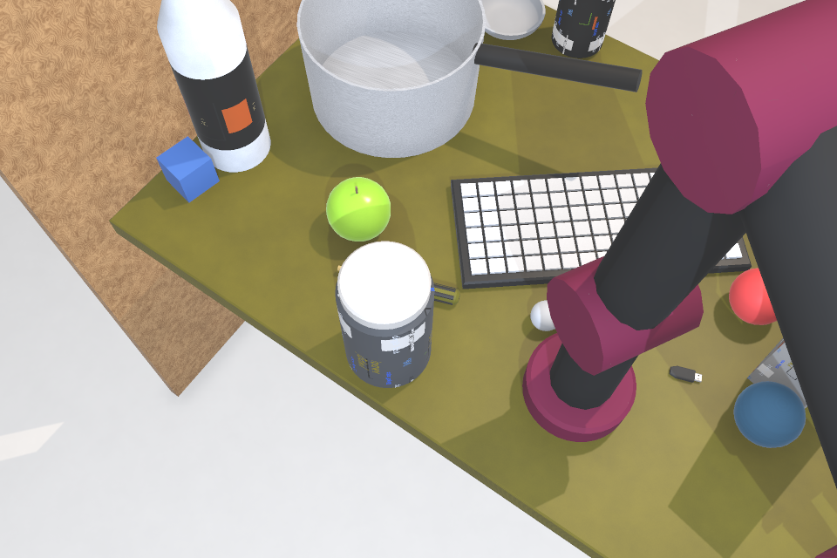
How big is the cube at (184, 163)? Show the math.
Physical size ≈ 5.7 cm
Edges: (172, 146), (204, 191)
Size in the image = sqrt((204 - 172)^2 + (191 - 146)^2) = 55 px
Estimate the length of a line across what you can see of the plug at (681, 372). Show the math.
Physical size ≈ 3.1 cm
Edges: (670, 370), (701, 378)
Size in the image = sqrt((701 - 670)^2 + (378 - 370)^2) = 32 px
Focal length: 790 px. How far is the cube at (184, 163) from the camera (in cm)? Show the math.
Distance from the camera = focal length * physical size / size in the image = 790 * 5.7 / 55 = 81.9 cm
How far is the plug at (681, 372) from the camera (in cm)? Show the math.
Distance from the camera = focal length * physical size / size in the image = 790 * 3.1 / 32 = 76.5 cm
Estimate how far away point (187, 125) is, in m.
1.203
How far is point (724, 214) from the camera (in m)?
0.401
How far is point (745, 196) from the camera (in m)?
0.340
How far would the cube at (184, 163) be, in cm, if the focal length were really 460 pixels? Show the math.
Distance from the camera = focal length * physical size / size in the image = 460 * 5.7 / 55 = 47.7 cm
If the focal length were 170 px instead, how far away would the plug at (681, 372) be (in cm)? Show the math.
Distance from the camera = focal length * physical size / size in the image = 170 * 3.1 / 32 = 16.5 cm
